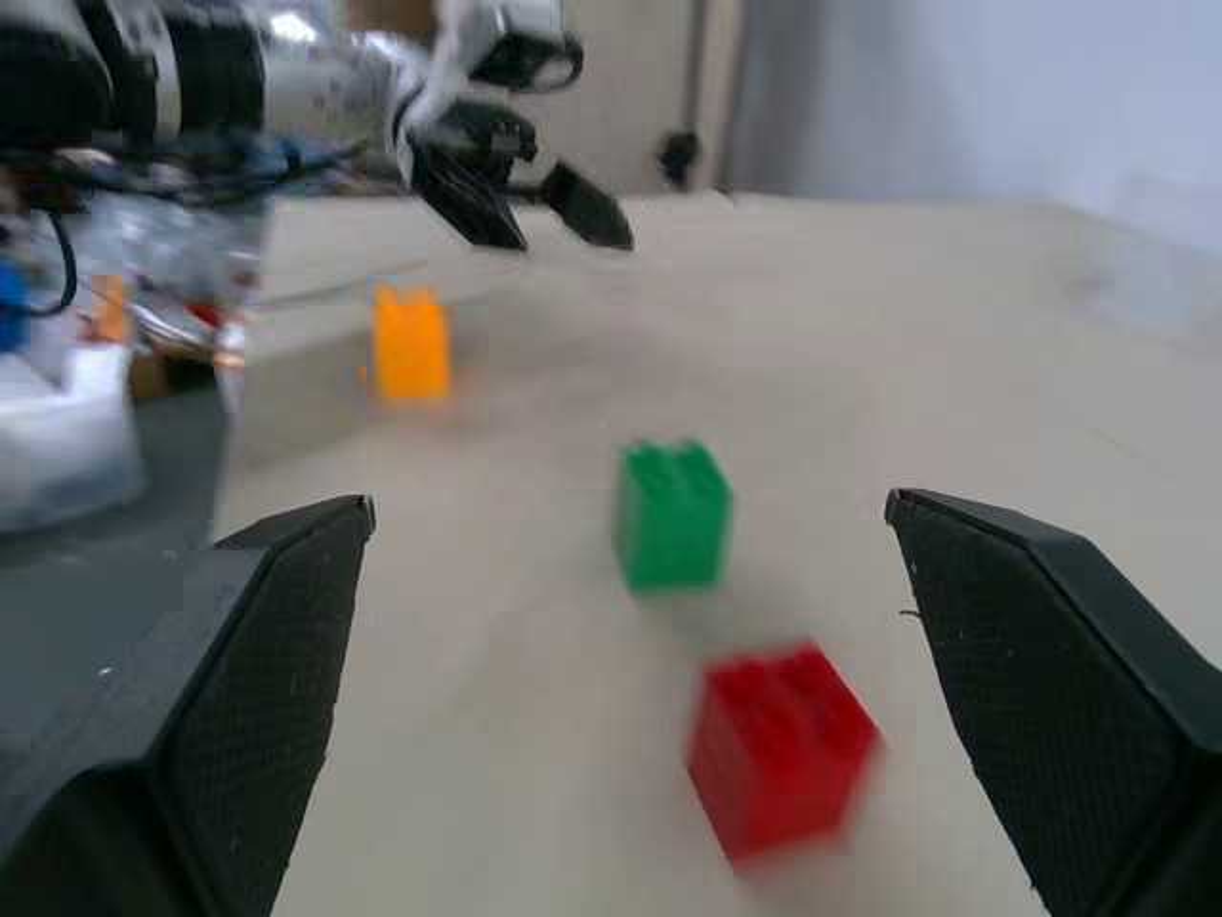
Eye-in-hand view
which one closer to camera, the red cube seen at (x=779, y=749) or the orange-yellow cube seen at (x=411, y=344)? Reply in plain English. It's the red cube.
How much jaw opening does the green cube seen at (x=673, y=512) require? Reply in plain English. Approximately 4 cm.
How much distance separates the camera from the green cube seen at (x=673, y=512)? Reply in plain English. Looks like 24 cm.
